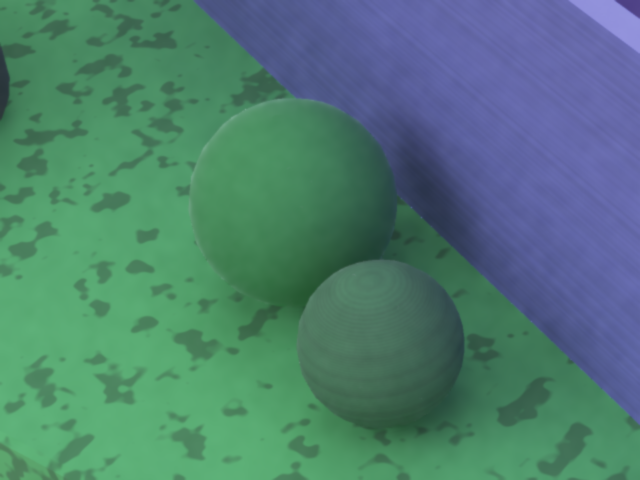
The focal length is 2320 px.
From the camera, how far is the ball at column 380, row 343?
56.9 cm

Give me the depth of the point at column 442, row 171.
63.4 cm

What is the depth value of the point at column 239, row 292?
64.9 cm

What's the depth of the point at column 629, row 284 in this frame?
55.5 cm

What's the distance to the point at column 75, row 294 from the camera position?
65.9 cm

